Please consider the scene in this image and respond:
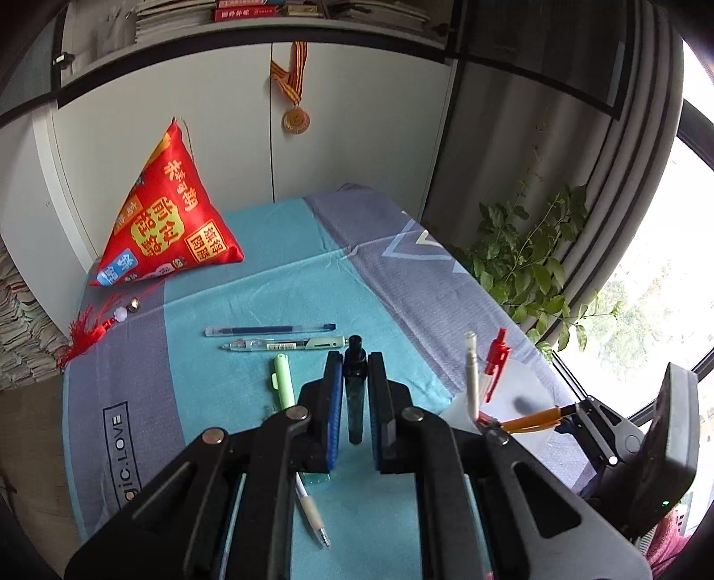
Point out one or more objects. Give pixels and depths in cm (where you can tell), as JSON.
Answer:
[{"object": "white cupboard", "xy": [222, 133], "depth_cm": 47.2}, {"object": "cloth-covered table", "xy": [250, 277], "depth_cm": 32.6}, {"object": "dark pen", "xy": [355, 401]}, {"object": "white pen", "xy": [309, 512], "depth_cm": 15.6}, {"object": "tassel", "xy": [89, 330]}, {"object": "leafy plant", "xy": [535, 258], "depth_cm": 57.5}]

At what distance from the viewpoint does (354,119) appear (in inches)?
23.69

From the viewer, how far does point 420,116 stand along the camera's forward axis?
2.204 ft

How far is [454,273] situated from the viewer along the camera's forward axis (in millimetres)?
373

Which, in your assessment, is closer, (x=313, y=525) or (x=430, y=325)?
(x=313, y=525)

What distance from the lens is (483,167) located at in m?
0.729

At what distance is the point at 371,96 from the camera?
1.864ft

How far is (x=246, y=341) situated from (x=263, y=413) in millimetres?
75

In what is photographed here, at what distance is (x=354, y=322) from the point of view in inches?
11.84

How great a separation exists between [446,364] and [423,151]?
736mm

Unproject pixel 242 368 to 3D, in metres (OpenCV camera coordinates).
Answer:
(-0.115, 0.076, 0.245)

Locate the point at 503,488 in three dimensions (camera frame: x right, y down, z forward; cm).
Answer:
(3.4, 4.6, 4.5)

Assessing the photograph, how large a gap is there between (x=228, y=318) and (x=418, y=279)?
244mm

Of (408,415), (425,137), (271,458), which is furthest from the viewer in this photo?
(425,137)

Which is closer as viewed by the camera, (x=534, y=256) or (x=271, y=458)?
(x=271, y=458)

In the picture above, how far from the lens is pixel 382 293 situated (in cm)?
33.5

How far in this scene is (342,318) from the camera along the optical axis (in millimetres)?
302

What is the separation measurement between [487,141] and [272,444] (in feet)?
2.935
